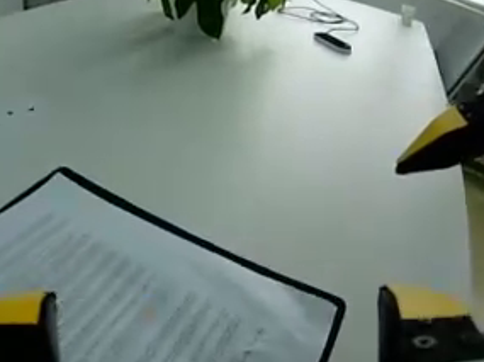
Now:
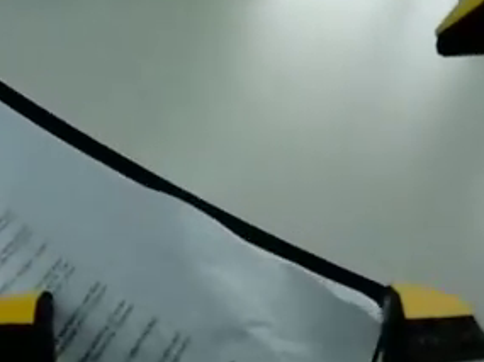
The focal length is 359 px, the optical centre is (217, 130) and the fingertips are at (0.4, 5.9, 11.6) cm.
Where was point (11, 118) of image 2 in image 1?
[103, 204]
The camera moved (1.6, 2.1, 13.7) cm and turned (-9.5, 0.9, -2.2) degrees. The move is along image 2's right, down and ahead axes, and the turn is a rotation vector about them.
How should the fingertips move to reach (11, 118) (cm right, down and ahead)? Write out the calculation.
Match in image 1: (103, 204)
Lens distortion: too large to triangulate
Estimated depth ~ 18.6 cm
Right of the camera ~ -12.2 cm
Down from the camera ~ -0.8 cm
From the fingertips = (right, down, depth) - fingertips = (-12.2, -0.8, 18.6) - (0.4, 5.9, 11.6) = (-12.6, -6.7, 7.0) cm
Between the fingers? no
